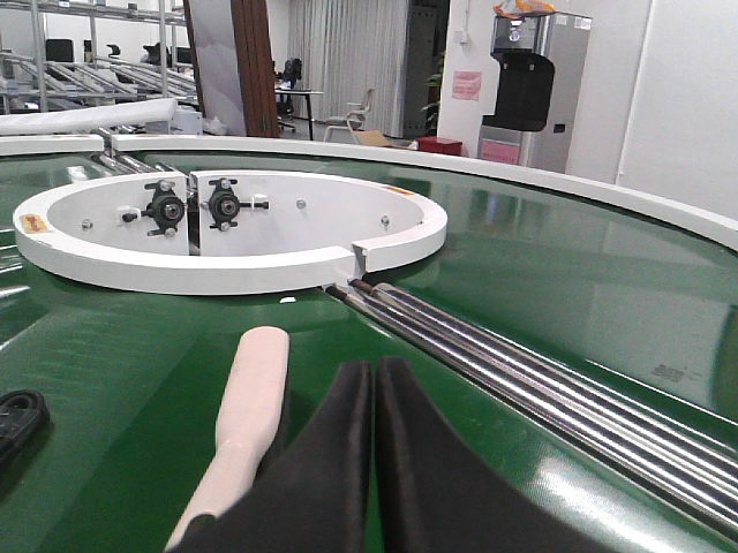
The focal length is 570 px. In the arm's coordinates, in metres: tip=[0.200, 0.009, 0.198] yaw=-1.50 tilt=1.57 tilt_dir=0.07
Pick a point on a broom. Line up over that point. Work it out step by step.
Broom: pixel (248, 403)
Going straight down, the gripper lands: below the image
Error right in the image: about -0.059 m
Error up in the image: about 0.188 m
Image right, in the arm's axes = (cos(yaw), sin(yaw)) = (cos(-1.50), sin(-1.50)) = (0.071, -0.997)
Image up, in the arm's axes = (-sin(yaw), cos(yaw)) = (0.997, 0.071)
Move = error right * image right + error up * image up = -0.059 * (0.071, -0.997) + 0.188 * (0.997, 0.071) = (0.183, 0.072) m
Target = tip + move = (0.200, 0.009) + (0.183, 0.072) = (0.383, 0.081) m
Distance to move = sqrt(0.183^2 + 0.072^2) = 0.197 m
Already lined up (within 0.02 m)? 0.197 >= 0.02, so no
